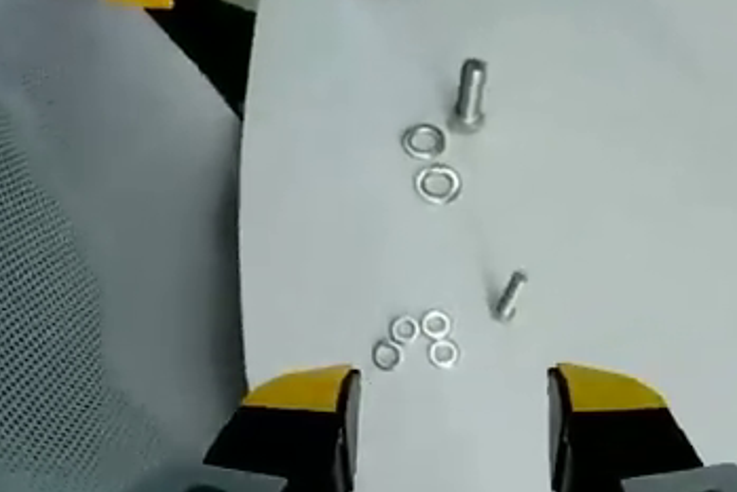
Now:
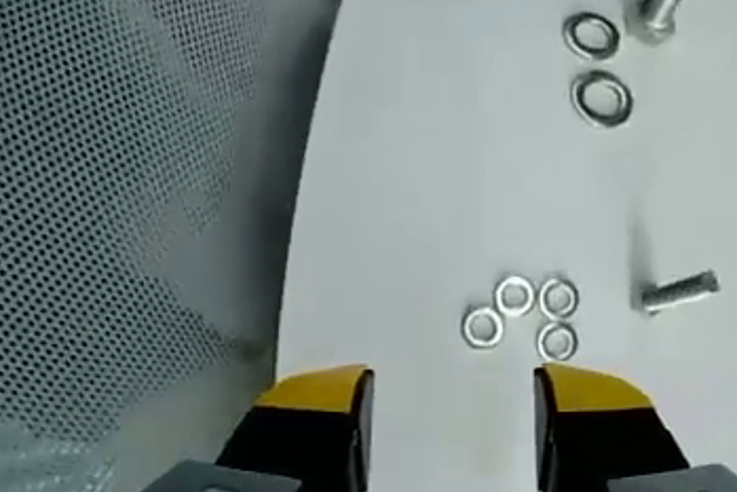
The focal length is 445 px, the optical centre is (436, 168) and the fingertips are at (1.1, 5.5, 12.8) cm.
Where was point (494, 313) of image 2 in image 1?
[394, 343]
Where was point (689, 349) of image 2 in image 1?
[548, 337]
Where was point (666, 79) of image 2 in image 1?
[485, 156]
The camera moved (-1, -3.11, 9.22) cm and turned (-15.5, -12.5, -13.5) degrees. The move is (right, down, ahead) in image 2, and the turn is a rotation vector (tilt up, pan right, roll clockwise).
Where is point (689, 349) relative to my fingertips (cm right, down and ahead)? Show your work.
Match in image 1: (548, 337)
Lens distortion: too large to triangulate
Estimated depth ≈ 18.0 cm
Right of the camera ≈ 12.4 cm
Down from the camera ≈ 8.9 cm
From the fingertips = (right, down, depth) − fingertips = (12.4, 8.9, 18.0) − (1.1, 5.5, 12.8) = (11.3, 3.4, 5.2) cm
Between the fingers? no
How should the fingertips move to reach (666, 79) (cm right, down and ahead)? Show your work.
Match in image 1: (485, 156)
Lens distortion: too large to triangulate
Estimated depth ≈ 23.6 cm
Right of the camera ≈ 13.7 cm
Down from the camera ≈ -5.3 cm
From the fingertips = (right, down, depth) − fingertips = (13.7, -5.3, 23.6) − (1.1, 5.5, 12.8) = (12.6, -10.8, 10.8) cm
Between the fingers? no
